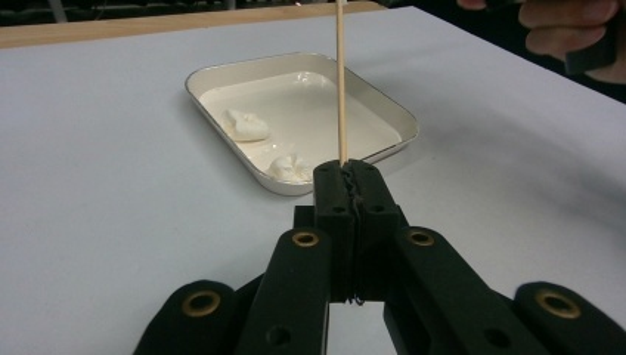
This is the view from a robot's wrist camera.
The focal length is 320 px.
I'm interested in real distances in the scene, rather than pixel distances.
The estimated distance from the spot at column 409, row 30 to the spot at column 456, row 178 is 323 mm.
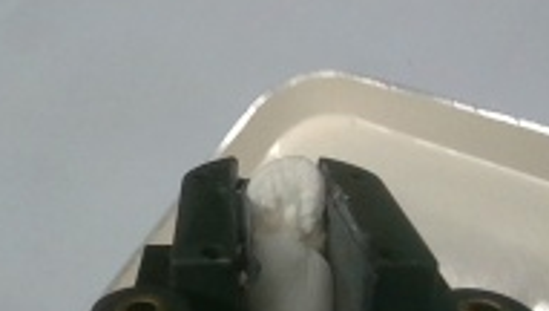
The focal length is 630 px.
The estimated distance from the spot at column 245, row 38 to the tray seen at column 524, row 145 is 149 mm.
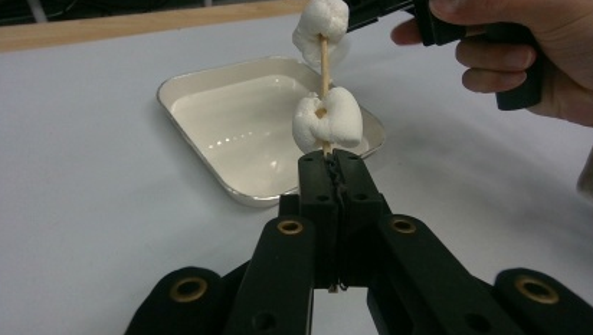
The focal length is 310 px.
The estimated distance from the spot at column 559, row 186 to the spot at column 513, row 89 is 157 mm.
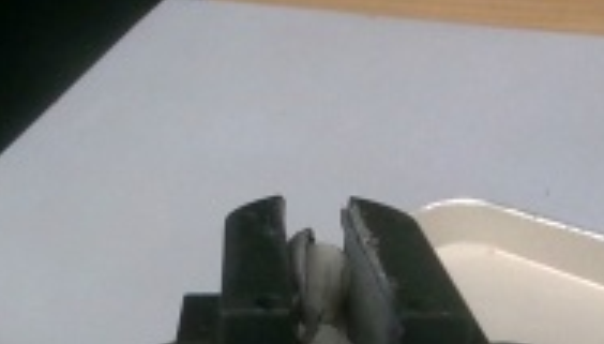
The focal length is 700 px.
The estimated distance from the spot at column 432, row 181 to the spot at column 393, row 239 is 217 mm.
